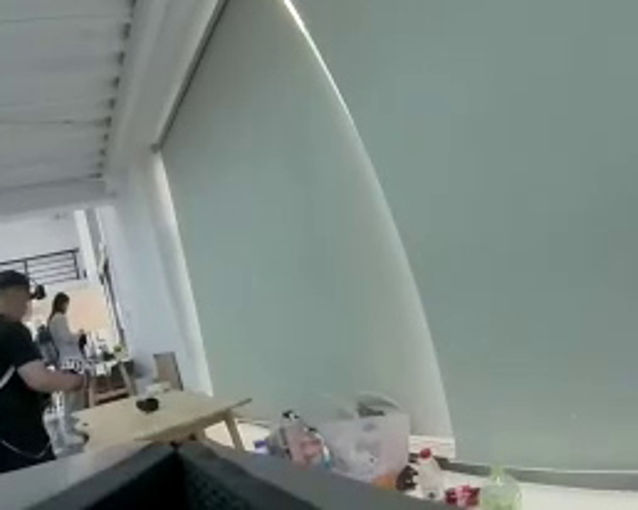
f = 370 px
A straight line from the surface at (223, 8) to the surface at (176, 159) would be 1.07 m long.
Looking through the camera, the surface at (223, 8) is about 1.59 m away.
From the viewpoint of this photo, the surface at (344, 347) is 1.46 m away.
